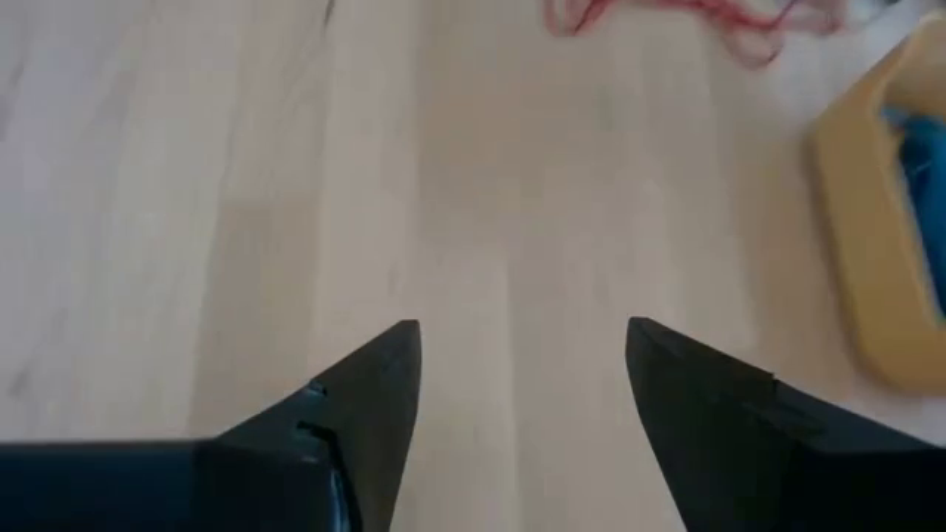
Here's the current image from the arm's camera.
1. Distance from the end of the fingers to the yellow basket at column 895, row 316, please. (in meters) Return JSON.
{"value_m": 0.250}
